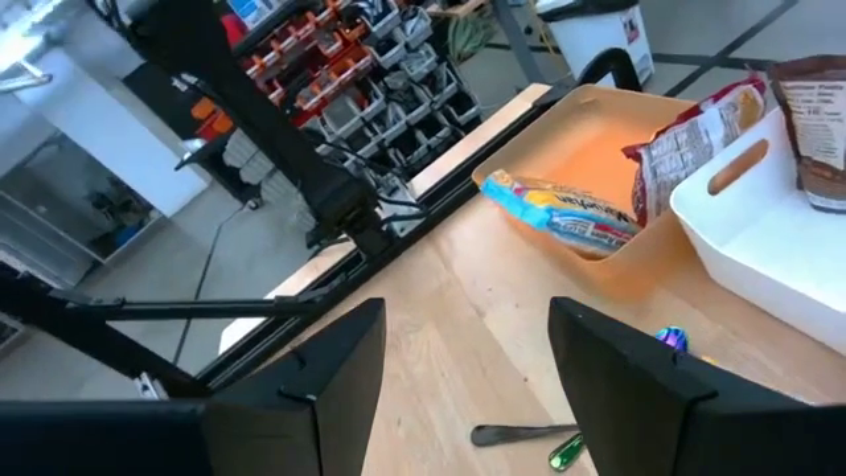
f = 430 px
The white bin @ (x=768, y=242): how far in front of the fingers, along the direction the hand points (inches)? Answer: The approach depth from the fingertips to the white bin @ (x=768, y=242) is about 8.3 inches.
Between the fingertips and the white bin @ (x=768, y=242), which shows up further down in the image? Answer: In the image, the fingertips appear further down.
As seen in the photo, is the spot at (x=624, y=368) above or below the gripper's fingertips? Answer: The spot at (x=624, y=368) appears below the gripper's fingertips in the photo.
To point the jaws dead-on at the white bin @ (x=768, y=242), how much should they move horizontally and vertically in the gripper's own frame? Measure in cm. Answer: The alignment correction needed for the white bin @ (x=768, y=242) in the gripper's own frame is 25.5 centimetres to the right and 6.1 centimetres down.
